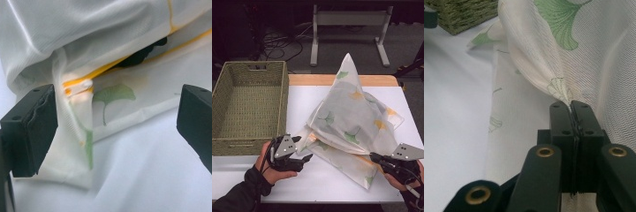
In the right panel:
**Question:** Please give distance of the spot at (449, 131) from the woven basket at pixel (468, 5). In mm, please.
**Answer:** ~212 mm.

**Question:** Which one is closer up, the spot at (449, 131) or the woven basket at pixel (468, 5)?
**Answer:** The spot at (449, 131).

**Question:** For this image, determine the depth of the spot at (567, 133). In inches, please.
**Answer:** ~3.2 in.

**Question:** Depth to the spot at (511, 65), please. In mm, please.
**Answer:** ~288 mm.

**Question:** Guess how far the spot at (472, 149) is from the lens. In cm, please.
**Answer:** ~21.7 cm.

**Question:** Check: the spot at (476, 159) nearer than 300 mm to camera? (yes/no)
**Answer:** Yes.

